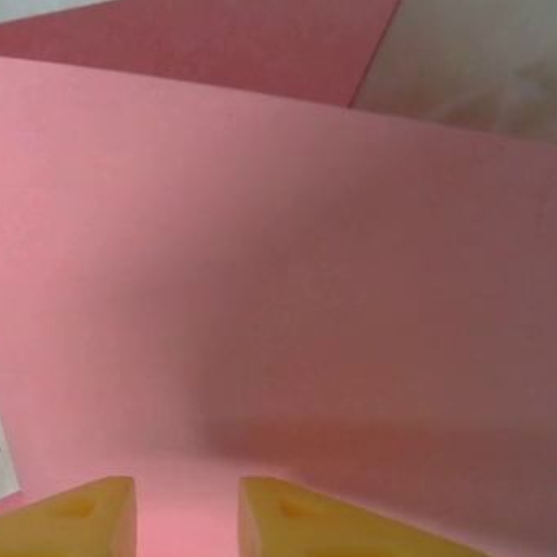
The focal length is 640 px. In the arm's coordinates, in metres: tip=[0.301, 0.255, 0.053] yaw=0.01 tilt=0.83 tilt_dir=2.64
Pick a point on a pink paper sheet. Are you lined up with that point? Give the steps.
Pink paper sheet: at (434, 324)
Going straight down, the gripper lands at: (273, 464)
Gap right in the picture ~ 0.025 m
Gap up in the picture ~ 0.026 m
Picture right, in the arm's axes = (cos(yaw), sin(yaw)) = (cos(0.01), sin(0.01)) = (1.000, 0.010)
Picture up, in the arm's axes = (-sin(yaw), cos(yaw)) = (-0.010, 1.000)
Move = gap right * picture right + gap up * picture up = 0.025 * (1.000, 0.010) + 0.026 * (-0.010, 1.000) = (0.025, 0.026) m
New position = tip + move = (0.301, 0.255) + (0.025, 0.026) = (0.326, 0.281) m
Length of the move = sqrt(0.025**2 + 0.026**2) = 0.036 m
Lined up (within 0.02 m)? 0.036 >= 0.02, so no
